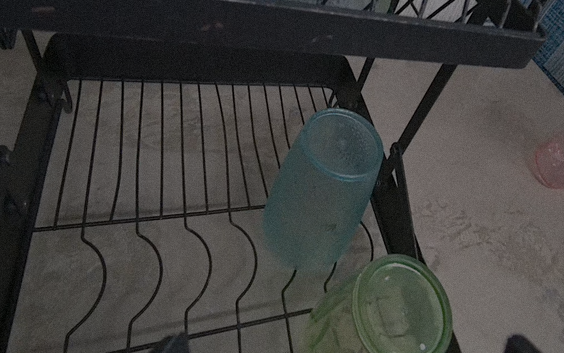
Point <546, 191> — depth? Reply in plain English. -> Point <546, 191> lies at roughly 45 centimeters from the camera.
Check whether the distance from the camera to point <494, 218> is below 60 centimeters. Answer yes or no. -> Yes.
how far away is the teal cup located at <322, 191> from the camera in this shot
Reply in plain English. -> The range from the camera to the teal cup located at <322, 191> is 24 centimeters.
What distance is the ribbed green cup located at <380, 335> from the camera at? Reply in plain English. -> The z-distance from the camera to the ribbed green cup located at <380, 335> is 21 centimeters.
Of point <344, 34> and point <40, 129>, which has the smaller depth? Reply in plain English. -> Between point <40, 129> and point <344, 34>, the nearer to the camera turns out to be point <344, 34>.
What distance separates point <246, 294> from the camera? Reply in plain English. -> The distance between the lens and point <246, 294> is 31 centimeters.
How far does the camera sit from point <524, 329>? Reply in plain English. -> From where the picture was taken, point <524, 329> is about 34 centimeters away.
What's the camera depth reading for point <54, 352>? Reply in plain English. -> The distance from the camera to point <54, 352> is 27 centimeters.
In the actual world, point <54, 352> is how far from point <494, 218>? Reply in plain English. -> distance from point <54, 352> to point <494, 218> is roughly 42 centimeters
